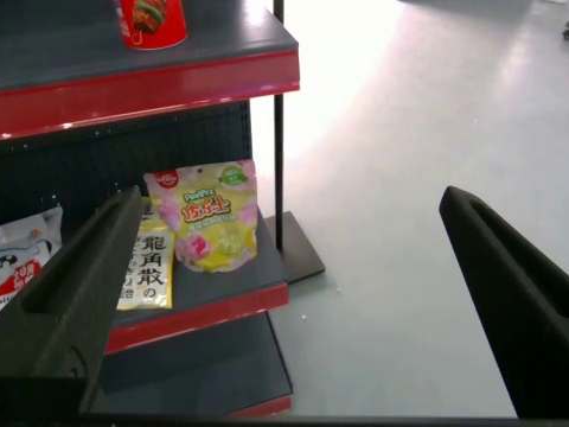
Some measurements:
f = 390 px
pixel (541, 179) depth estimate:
184 centimeters
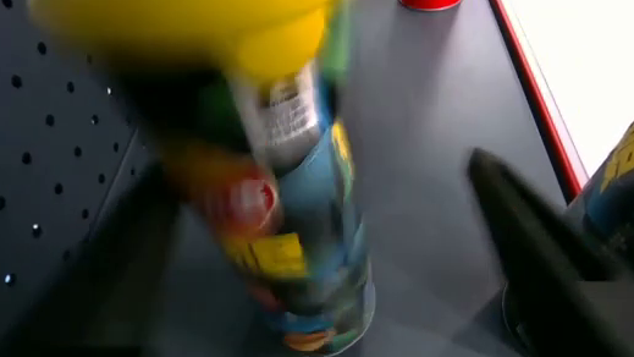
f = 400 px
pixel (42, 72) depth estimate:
20 centimeters
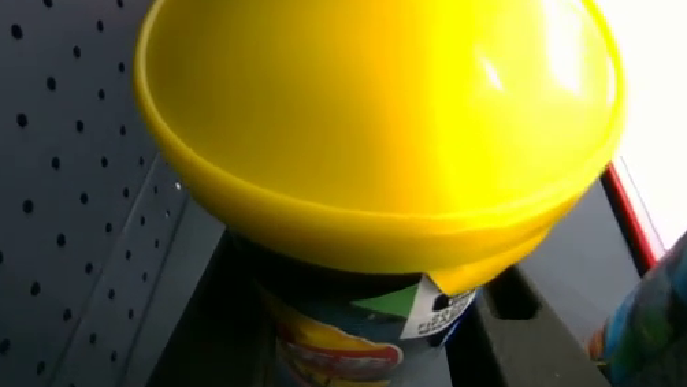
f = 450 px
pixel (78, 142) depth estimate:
22 centimeters
